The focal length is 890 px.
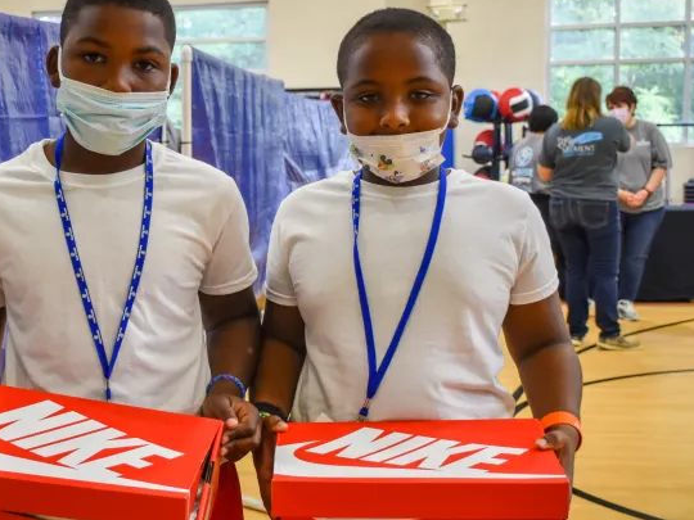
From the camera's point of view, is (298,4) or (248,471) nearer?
(248,471)

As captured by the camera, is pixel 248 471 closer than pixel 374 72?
No

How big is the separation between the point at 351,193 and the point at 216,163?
11.7ft

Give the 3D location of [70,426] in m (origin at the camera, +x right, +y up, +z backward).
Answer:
(-0.31, -0.19, -0.98)

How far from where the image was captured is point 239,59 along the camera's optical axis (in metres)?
11.1

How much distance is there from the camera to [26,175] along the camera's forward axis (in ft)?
3.77

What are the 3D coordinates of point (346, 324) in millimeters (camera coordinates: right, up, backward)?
(-2, -81, -1127)

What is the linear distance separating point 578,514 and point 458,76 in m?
8.08

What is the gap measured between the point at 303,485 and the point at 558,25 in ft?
34.2

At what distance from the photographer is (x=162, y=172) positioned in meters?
1.19

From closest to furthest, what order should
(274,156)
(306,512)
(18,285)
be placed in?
(306,512) → (18,285) → (274,156)

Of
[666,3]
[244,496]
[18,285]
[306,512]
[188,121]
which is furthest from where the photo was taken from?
[666,3]

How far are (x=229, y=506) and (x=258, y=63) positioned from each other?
10.2 metres

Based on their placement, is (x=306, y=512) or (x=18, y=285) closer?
(x=306, y=512)

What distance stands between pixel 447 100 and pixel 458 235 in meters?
0.18

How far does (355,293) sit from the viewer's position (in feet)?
3.71

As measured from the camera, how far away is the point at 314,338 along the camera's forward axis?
1.15 metres

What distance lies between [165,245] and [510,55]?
32.3ft

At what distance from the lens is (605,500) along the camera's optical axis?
9.77 ft

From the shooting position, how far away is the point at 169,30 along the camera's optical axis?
121 cm

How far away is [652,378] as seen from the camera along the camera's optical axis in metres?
4.76

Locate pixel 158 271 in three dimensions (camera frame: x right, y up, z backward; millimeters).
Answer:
(-245, -15, -1140)

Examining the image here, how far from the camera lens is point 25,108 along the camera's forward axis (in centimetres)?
258
